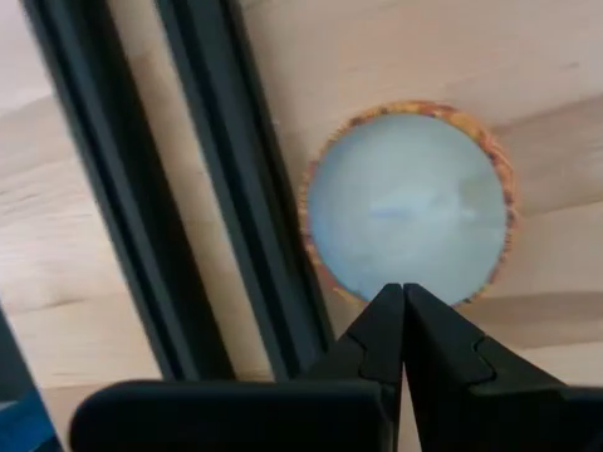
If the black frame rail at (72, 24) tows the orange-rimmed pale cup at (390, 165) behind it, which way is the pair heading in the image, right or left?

Left.

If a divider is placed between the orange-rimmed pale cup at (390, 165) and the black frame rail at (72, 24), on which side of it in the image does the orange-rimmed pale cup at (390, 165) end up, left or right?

Right.

